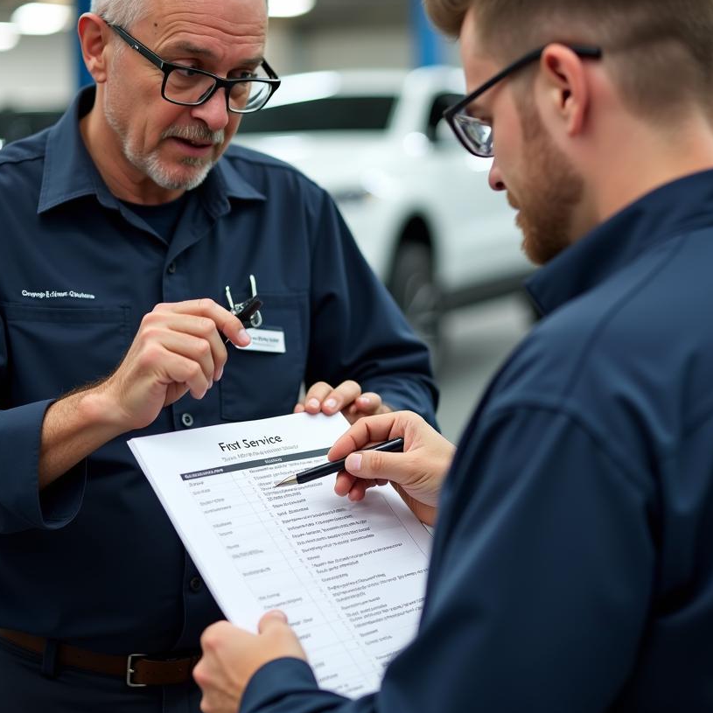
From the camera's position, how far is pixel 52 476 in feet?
4.89

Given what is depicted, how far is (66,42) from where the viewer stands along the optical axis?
25076 mm

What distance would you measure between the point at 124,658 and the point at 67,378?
17.0 inches

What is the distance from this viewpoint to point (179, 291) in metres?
1.73

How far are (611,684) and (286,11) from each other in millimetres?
23942

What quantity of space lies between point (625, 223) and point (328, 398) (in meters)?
0.76

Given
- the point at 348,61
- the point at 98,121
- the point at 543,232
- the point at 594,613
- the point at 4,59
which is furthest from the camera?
the point at 348,61

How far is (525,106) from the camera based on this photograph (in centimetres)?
101

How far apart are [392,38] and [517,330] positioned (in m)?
21.7

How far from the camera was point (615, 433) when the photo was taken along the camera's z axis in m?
0.84

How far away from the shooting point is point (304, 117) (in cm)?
655

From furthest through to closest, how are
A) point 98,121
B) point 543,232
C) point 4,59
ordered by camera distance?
1. point 4,59
2. point 98,121
3. point 543,232

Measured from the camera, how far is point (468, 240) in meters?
6.65

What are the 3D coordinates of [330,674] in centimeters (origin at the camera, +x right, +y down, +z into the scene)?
(-3, 33, 115)

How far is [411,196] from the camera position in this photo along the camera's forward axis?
591 cm

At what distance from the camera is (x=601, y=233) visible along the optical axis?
3.17 ft

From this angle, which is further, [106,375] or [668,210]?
[106,375]

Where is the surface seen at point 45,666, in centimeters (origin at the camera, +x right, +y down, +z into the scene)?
(-46, 46, 163)

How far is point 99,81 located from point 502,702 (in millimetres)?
1301

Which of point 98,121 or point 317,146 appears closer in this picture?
point 98,121

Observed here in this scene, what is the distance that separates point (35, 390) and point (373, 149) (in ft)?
14.4

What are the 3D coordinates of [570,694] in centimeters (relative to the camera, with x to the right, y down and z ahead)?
(17, 27, 86)

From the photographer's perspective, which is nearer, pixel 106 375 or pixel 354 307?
pixel 106 375
